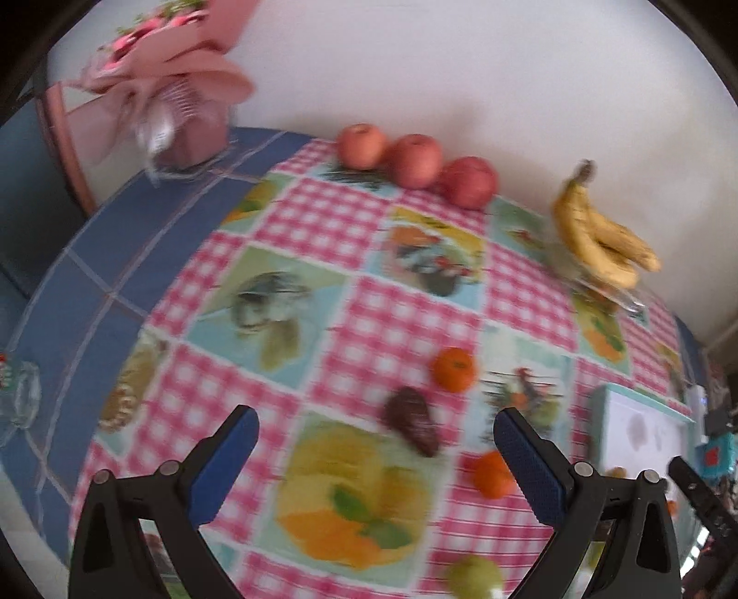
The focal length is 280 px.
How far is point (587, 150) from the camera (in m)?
0.27
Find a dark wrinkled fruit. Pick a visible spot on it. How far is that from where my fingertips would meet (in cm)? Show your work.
Where the fingertips would meet: pixel (373, 398), depth ≈ 13.1 cm
Dark wrinkled fruit: pixel (406, 414), depth ≈ 18.0 cm
Ahead = object depth - fingertip depth = 18.0 - 13.1 = 4.9 cm
Right of the fingertips ≈ 2.2 cm
Down from the fingertips ≈ 2.5 cm
Total distance = √(ahead² + right² + down²) = √(4.9² + 2.2² + 2.5²) = 5.9 cm
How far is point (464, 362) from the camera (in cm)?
20.5
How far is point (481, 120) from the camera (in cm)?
30.7
